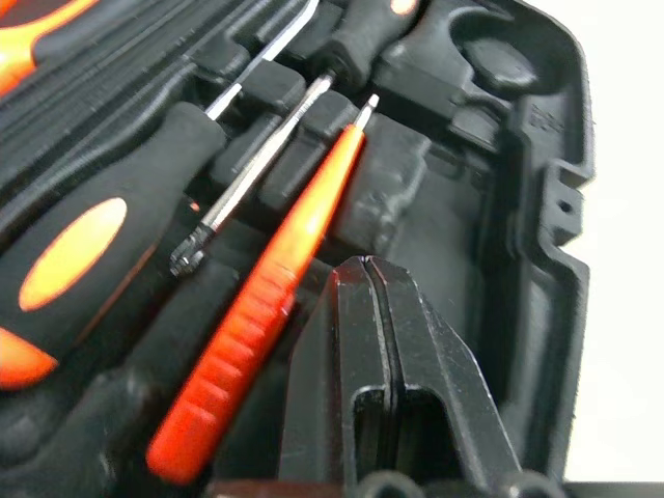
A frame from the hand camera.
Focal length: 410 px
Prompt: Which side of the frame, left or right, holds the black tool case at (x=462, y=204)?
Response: right

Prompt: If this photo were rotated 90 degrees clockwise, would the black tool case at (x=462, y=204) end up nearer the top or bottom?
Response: bottom

